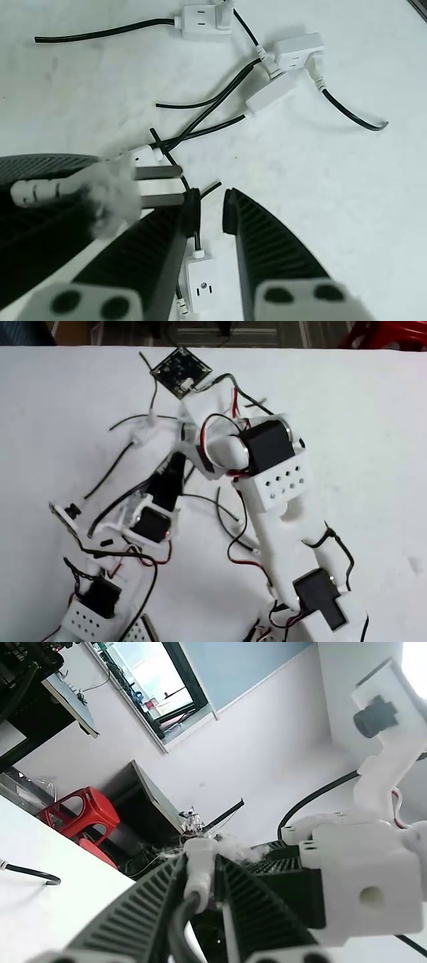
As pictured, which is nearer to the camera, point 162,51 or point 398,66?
point 162,51

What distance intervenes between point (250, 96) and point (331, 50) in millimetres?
113

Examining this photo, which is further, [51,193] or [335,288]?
[51,193]

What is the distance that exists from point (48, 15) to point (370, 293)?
1.456 ft

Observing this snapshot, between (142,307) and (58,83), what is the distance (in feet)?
0.919

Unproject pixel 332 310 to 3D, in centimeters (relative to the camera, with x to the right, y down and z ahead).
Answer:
(2.6, 3.4, 7.0)

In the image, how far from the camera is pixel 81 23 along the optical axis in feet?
0.983

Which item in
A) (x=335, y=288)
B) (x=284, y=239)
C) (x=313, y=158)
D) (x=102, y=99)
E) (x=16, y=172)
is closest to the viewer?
(x=335, y=288)

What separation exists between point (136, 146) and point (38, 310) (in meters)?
0.241

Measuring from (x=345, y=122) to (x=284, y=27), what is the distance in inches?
4.99

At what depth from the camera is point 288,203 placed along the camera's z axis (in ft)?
1.063

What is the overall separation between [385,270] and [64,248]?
35.0 cm

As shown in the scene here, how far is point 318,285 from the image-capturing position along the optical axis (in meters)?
0.077

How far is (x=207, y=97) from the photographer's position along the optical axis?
316mm

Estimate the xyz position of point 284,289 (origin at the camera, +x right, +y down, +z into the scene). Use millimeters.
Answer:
(16, 32, 76)

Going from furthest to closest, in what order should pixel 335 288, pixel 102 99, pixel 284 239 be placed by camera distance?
pixel 102 99, pixel 284 239, pixel 335 288

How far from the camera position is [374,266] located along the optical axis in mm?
337

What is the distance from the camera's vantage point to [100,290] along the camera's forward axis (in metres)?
0.075

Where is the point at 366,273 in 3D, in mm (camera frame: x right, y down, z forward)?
(161, 124, 334)

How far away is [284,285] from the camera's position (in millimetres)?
77

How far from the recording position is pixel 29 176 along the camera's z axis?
0.412 ft

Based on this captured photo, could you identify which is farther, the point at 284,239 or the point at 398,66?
the point at 398,66

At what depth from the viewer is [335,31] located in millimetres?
348
